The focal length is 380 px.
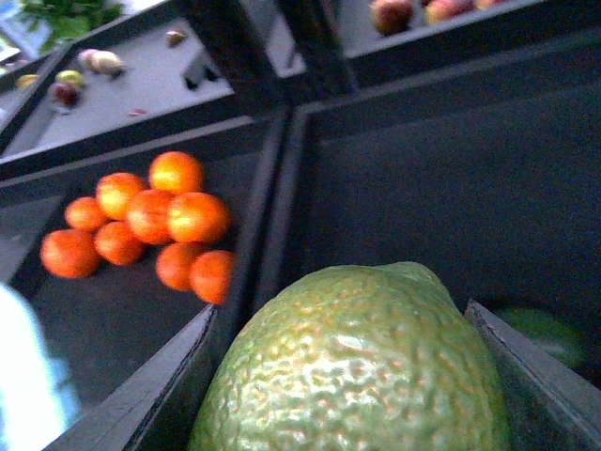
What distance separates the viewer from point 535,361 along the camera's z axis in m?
0.074

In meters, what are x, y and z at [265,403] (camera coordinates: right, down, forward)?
(-0.006, 0.032, 0.068)

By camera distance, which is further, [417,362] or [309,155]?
[309,155]

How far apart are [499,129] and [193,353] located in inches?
21.68

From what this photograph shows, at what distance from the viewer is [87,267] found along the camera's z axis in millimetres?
692

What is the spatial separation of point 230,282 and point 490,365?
41.1 cm

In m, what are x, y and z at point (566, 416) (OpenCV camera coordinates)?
(0.046, 0.032, 0.064)

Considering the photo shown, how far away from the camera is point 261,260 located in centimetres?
48.5

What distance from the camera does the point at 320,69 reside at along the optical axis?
56.2 cm

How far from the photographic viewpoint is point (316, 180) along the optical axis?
596 millimetres

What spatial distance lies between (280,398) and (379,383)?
1.8cm

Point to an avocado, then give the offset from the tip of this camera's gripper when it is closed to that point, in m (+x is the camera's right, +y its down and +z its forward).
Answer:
(357, 367), offset (0.002, 0.002, -0.034)

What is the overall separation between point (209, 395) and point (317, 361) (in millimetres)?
27

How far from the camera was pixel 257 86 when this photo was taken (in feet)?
2.071

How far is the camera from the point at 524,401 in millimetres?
74

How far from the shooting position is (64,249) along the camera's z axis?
0.678 m

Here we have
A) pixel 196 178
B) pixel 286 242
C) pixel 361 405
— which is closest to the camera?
pixel 361 405

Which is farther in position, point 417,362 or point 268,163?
point 268,163
